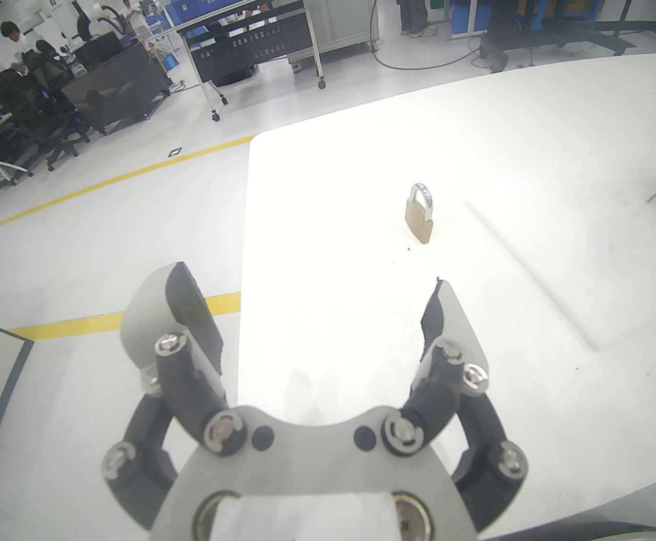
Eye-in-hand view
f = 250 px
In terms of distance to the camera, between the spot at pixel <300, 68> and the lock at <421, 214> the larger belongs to the spot at pixel <300, 68>.
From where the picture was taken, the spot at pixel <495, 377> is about 19.6 centimetres away.
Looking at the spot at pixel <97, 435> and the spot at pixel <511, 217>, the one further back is the spot at pixel <97, 435>.
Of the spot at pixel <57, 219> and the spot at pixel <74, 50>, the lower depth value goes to the spot at pixel <57, 219>.
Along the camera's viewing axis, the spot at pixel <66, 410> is 111.2 centimetres out.
